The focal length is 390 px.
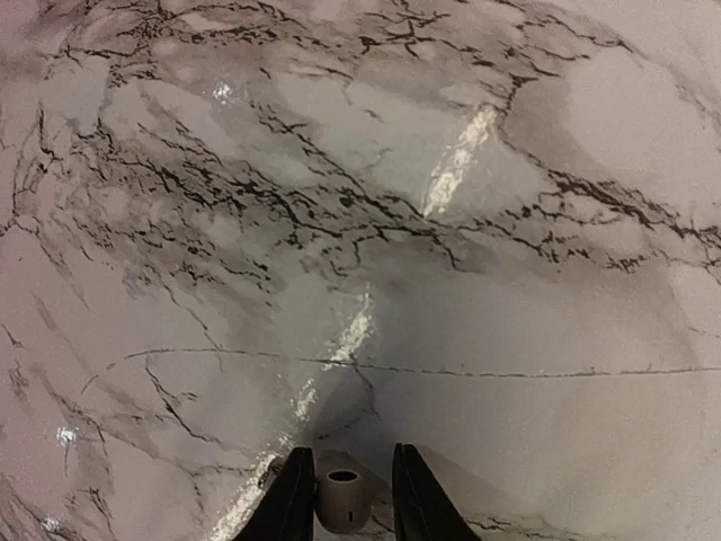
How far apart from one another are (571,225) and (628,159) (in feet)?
0.09

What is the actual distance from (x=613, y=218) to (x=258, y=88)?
10.2cm

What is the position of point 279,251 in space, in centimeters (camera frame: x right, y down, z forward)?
(-1.8, -0.4, 9.8)

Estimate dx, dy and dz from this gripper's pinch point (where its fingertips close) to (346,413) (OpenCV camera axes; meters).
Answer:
(-0.002, -0.014, 0.003)

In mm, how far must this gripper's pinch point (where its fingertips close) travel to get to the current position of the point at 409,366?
30

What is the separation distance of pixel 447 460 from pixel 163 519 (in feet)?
0.33

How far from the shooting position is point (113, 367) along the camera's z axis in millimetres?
108

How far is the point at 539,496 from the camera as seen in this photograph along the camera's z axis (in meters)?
0.09

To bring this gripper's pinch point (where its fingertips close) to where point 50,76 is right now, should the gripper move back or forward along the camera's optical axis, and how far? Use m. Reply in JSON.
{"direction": "forward", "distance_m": 0.018}

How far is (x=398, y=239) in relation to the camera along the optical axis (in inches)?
3.67

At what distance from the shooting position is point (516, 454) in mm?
90

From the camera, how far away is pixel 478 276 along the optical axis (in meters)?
0.09

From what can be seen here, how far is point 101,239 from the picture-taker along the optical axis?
107mm

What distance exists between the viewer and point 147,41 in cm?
10.3

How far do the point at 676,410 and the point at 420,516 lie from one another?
8.7cm

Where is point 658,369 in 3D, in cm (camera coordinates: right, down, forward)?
(8.7, 2.9, 8.3)

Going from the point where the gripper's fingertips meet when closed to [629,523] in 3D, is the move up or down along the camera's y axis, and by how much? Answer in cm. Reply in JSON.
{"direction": "down", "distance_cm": 3.1}

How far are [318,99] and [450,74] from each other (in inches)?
1.38

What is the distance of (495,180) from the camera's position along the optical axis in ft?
0.29

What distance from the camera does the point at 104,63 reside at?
0.349 feet

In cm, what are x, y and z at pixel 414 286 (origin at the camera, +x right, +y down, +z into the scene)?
(1.5, 0.5, 9.3)

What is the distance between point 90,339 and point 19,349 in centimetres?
5.0
